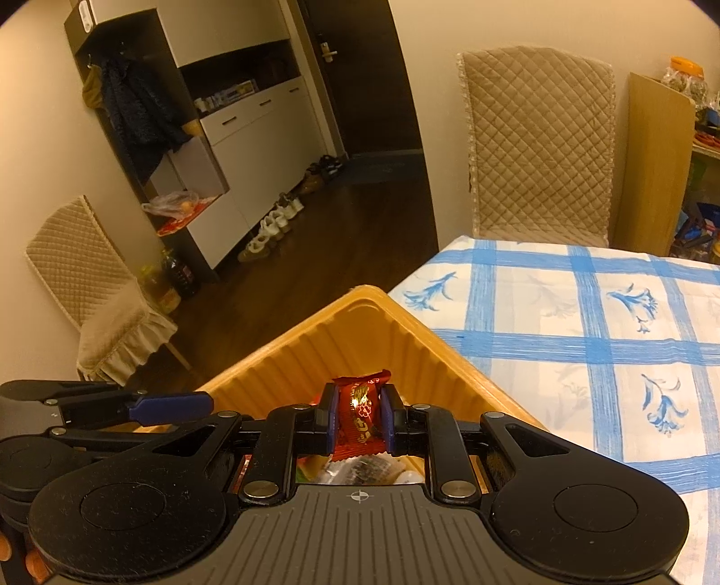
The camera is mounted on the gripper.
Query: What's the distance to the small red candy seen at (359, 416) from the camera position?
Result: 12.7 centimetres.
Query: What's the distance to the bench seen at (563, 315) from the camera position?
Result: 27.2 centimetres.
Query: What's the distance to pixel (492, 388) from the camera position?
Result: 17.6 centimetres.
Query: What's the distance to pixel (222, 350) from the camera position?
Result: 150.2 centimetres.
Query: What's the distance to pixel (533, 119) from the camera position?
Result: 68.9 centimetres.
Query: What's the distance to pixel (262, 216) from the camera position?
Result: 215.2 centimetres.
